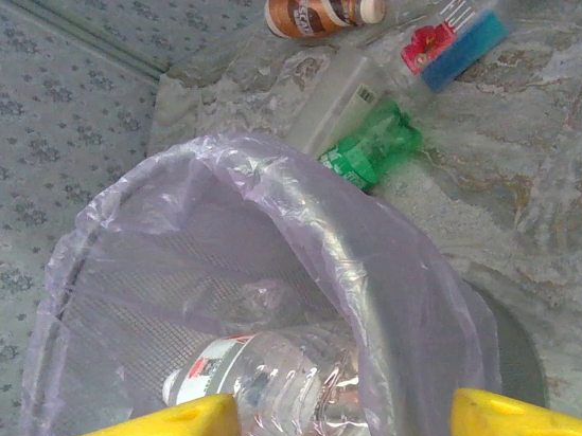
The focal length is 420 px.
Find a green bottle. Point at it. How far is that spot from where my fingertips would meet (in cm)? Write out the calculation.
Where the fingertips would meet: pixel (345, 410), depth ≈ 9.3 cm
Green bottle: pixel (362, 158), depth ≈ 42.4 cm
Forward = object depth - fingertip depth = 42.4 - 9.3 = 33.1 cm
Right of the fingertips ≈ 2.1 cm
Down from the fingertips ≈ -13.4 cm
Distance = √(forward² + right² + down²) = √(33.1² + 2.1² + (-13.4)²) = 35.8 cm
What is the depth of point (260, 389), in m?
0.204
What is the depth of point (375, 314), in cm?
11.5
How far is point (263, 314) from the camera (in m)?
0.312
